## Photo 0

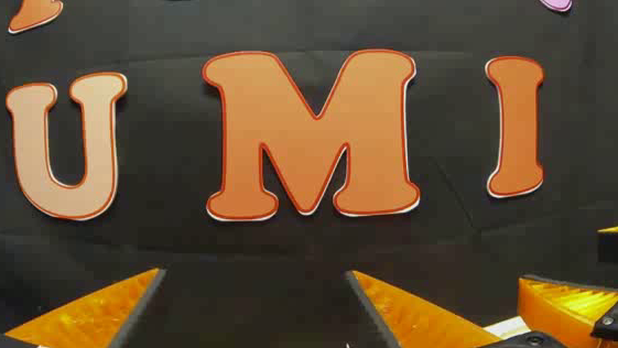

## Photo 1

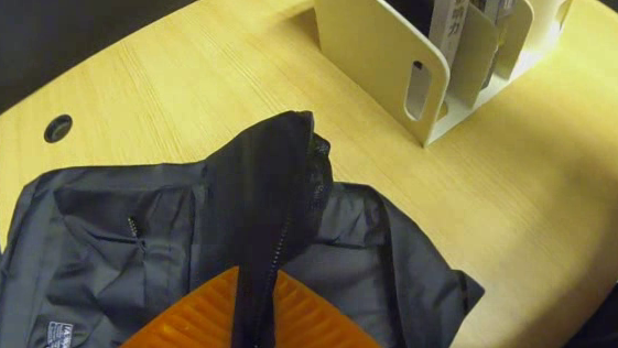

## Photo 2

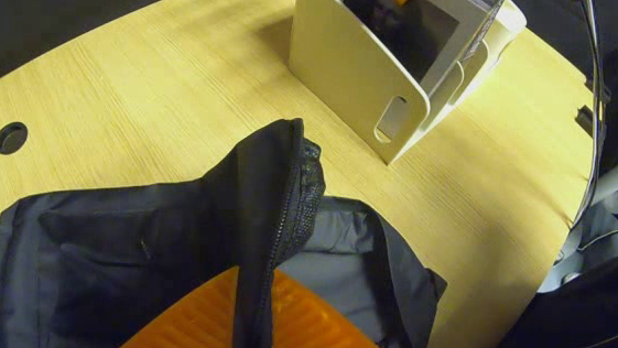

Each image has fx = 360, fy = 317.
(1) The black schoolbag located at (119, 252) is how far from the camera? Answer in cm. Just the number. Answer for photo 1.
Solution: 27.4
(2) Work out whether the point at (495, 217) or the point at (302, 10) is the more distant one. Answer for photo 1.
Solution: point at (302, 10)
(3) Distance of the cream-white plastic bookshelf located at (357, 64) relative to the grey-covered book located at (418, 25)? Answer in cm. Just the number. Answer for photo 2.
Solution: 8.9
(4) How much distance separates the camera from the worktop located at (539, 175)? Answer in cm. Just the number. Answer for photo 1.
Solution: 35.4
